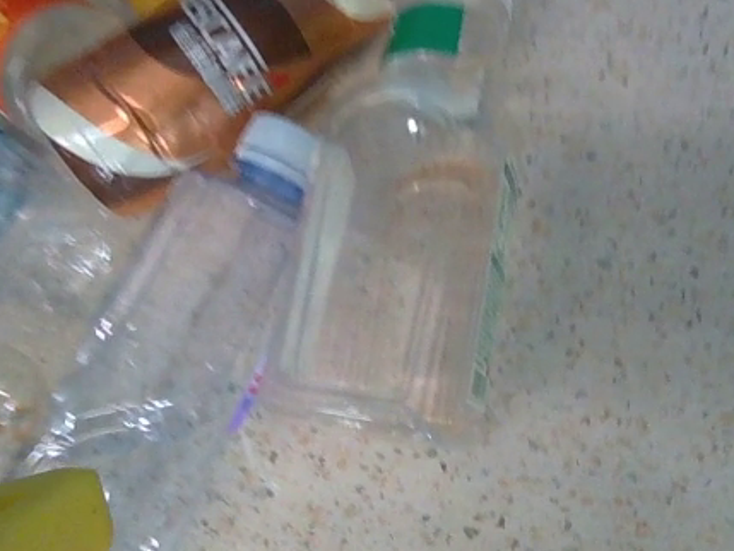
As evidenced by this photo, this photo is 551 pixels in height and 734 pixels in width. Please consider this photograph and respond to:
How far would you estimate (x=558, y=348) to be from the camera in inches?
8.33

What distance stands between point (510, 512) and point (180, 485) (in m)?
0.115

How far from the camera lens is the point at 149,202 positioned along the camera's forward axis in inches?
9.83

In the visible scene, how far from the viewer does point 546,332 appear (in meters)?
0.214

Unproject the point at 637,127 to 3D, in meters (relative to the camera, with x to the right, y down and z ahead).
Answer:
(0.093, -0.051, 0.224)

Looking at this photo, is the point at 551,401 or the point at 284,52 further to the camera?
the point at 284,52

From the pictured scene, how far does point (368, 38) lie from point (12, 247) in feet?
0.535

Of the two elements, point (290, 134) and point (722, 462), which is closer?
point (722, 462)

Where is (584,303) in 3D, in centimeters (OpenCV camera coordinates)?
(7.0, 0.9, 21.3)

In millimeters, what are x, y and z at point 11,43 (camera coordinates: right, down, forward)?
(-128, -84, 246)

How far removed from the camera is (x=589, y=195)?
22.2 cm

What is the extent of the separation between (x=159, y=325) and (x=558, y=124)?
154 mm

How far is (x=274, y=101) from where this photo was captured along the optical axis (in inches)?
9.44

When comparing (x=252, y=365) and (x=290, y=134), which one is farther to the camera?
(x=252, y=365)

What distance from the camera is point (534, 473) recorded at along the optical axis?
203 mm

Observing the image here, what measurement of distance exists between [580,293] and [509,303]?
0.93 inches

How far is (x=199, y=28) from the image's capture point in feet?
0.736

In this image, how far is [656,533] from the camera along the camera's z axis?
0.615 feet

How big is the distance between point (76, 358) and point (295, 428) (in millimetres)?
78

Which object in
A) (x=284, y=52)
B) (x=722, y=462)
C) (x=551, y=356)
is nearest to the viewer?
(x=722, y=462)

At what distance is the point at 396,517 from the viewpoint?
0.213 metres

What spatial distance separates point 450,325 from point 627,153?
3.48 inches

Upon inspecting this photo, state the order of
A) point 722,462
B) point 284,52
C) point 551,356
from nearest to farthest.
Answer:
point 722,462, point 551,356, point 284,52
